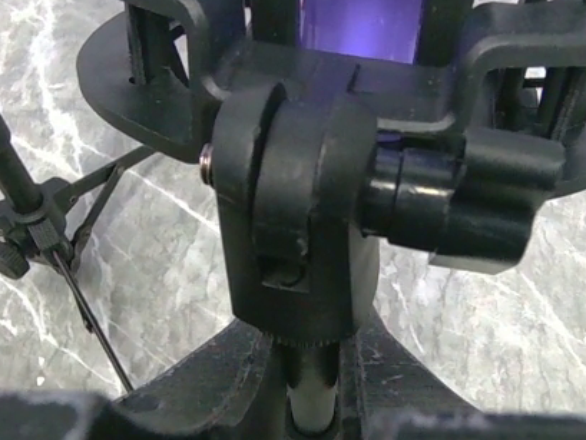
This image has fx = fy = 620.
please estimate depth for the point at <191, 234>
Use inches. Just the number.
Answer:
15.0
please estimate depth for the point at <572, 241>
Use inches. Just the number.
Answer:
15.1
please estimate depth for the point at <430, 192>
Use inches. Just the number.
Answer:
2.6
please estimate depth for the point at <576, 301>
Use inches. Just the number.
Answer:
14.2
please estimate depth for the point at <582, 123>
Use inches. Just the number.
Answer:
3.8
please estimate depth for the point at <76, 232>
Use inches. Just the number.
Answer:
14.3
